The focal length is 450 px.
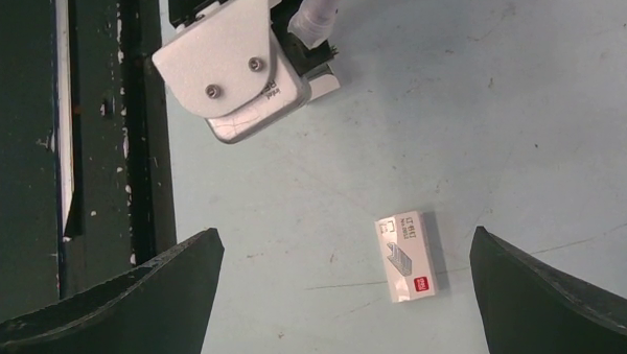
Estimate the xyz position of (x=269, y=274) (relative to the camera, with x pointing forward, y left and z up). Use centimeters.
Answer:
(32.0, 3.1, -6.9)

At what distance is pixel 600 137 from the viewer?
0.284 m

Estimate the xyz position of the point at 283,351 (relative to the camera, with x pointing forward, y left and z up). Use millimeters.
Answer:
(307, 20, -120)

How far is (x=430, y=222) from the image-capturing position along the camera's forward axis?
0.984 feet

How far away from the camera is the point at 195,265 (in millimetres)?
126

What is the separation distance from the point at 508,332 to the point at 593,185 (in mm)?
218

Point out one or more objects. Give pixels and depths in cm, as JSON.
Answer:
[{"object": "shut box", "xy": [410, 255], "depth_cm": 27.8}]

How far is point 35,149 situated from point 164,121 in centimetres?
10.9

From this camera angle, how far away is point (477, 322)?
0.922 feet

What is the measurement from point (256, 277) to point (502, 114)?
0.206 metres

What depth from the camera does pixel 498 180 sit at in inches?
11.58

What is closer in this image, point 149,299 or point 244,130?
point 149,299

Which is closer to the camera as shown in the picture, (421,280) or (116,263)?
(421,280)

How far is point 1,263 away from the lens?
366mm

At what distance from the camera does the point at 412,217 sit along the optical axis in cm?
28.3

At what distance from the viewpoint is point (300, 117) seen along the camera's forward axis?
0.336 metres

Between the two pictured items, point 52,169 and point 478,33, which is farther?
point 52,169

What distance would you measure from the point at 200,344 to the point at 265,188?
205 mm
